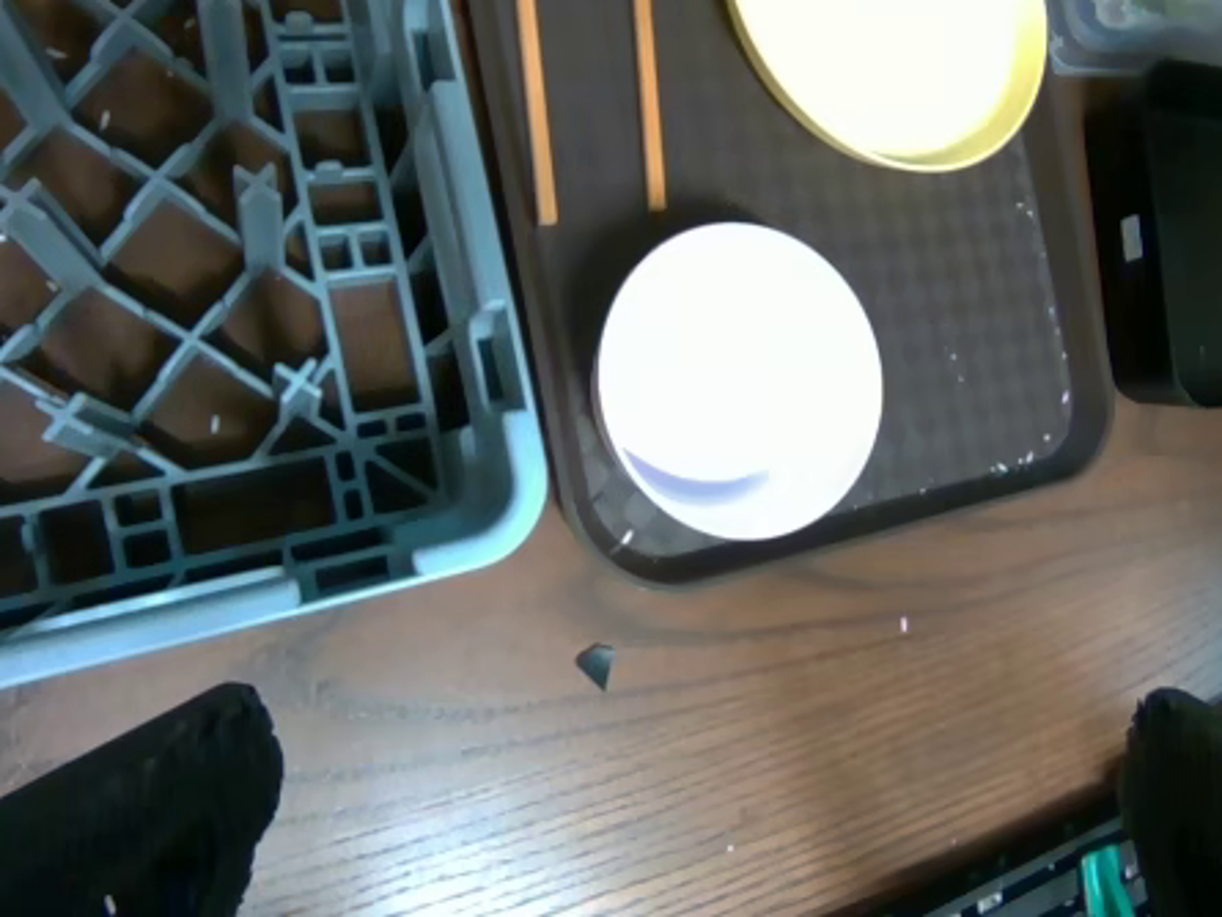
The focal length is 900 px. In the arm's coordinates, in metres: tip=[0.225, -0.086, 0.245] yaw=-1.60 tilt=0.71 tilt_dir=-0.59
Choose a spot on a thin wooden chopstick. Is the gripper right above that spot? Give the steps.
Thin wooden chopstick: at (536, 144)
Going straight down, the gripper lands at: (390, 590)
Error right in the image ≈ 0.045 m
Error up in the image ≈ 0.175 m
Image right, in the arm's axes = (cos(yaw), sin(yaw)) = (cos(-1.60), sin(-1.60)) = (-0.029, -1.000)
Image up, in the arm's axes = (-sin(yaw), cos(yaw)) = (1.000, -0.029)
Move = error right × image right + error up × image up = 0.045 × (-0.029, -1.000) + 0.175 × (1.000, -0.029) = (0.174, -0.050) m
New position = tip + move = (0.225, -0.086) + (0.174, -0.050) = (0.399, -0.136) m
Length of the move = √(0.174² + (-0.050)²) = 0.181 m
Lined up (within 0.02 m)? 0.181 ≥ 0.02, so no
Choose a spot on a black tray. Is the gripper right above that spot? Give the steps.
Black tray: at (959, 248)
Going straight down, the gripper lands at: (390, 590)
Error right in the image ≈ 0.260 m
Error up in the image ≈ 0.165 m
Image right, in the arm's axes = (cos(yaw), sin(yaw)) = (cos(-1.60), sin(-1.60)) = (-0.029, -1.000)
Image up, in the arm's axes = (-sin(yaw), cos(yaw)) = (1.000, -0.029)
Move = error right × image right + error up × image up = 0.260 × (-0.029, -1.000) + 0.165 × (1.000, -0.029) = (0.157, -0.265) m
New position = tip + move = (0.225, -0.086) + (0.157, -0.265) = (0.382, -0.351) m
Length of the move = √(0.157² + (-0.265)²) = 0.308 m
Lined up (within 0.02 m)? 0.308 ≥ 0.02, so no
